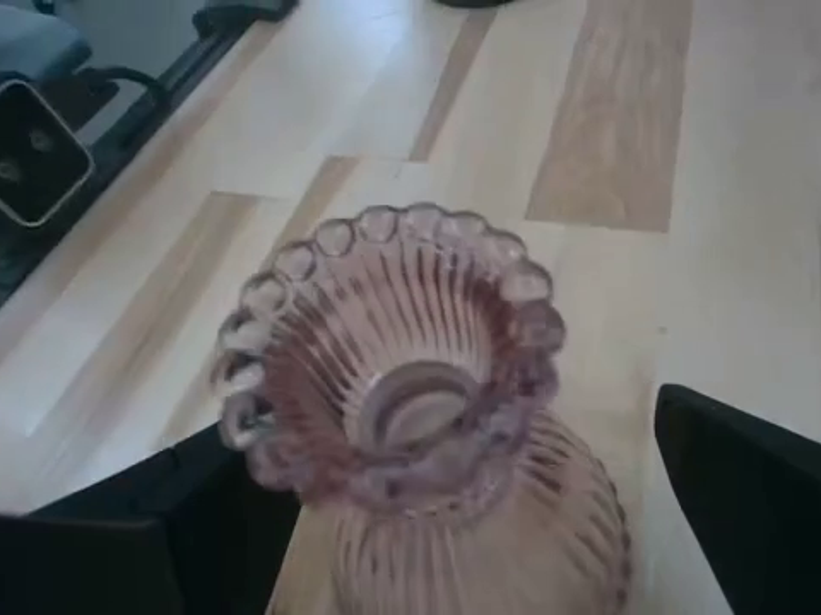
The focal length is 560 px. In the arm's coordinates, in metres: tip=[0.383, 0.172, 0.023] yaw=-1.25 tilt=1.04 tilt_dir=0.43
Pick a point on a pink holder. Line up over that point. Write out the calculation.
Pink holder: pixel (401, 402)
Spot straight below the gripper: (490, 403)
Offset right in the picture ≈ -0.010 m
Offset up in the picture ≈ -0.012 m
Picture right, in the arm's axes = (cos(yaw), sin(yaw)) = (cos(-1.25), sin(-1.25)) = (0.315, -0.949)
Picture up, in the arm's axes = (-sin(yaw), cos(yaw)) = (0.949, 0.315)
Move = offset right * picture right + offset up * picture up = -0.010 * (0.315, -0.949) + (-0.012) * (0.949, 0.315) = (-0.015, 0.006) m
New position = tip + move = (0.383, 0.172) + (-0.015, 0.006) = (0.368, 0.178) m
Distance to move = sqrt((-0.015)^2 + 0.006^2) = 0.016 m
Lined up to begin with (within 0.02 m)? 0.016 < 0.02, so yes
